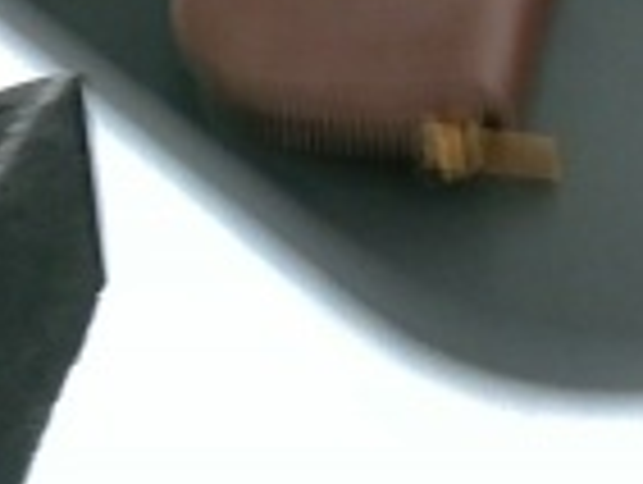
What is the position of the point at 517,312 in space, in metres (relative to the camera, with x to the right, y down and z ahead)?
(0.039, 0.014, 0.195)

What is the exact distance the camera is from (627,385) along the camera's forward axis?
0.181 metres

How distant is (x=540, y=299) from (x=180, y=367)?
0.074 metres

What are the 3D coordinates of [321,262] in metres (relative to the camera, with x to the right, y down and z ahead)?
(0.000, 0.004, 0.203)

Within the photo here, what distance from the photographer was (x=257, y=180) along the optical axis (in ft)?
0.651

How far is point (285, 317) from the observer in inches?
8.13

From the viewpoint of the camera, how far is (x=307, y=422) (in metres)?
0.195

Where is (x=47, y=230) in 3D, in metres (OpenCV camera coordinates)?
(-0.026, -0.001, 0.095)

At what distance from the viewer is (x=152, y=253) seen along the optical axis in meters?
0.219

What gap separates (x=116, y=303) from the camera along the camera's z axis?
21.3 cm

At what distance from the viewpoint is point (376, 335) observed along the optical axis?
7.97 inches

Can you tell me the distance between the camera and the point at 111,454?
197mm

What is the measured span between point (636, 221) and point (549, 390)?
0.129 feet

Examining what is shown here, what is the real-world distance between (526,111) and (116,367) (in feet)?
0.341

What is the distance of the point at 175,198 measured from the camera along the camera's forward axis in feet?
0.737

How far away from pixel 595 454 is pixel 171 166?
0.112 meters

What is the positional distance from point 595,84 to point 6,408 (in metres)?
0.167

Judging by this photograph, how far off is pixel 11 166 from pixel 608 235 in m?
0.141
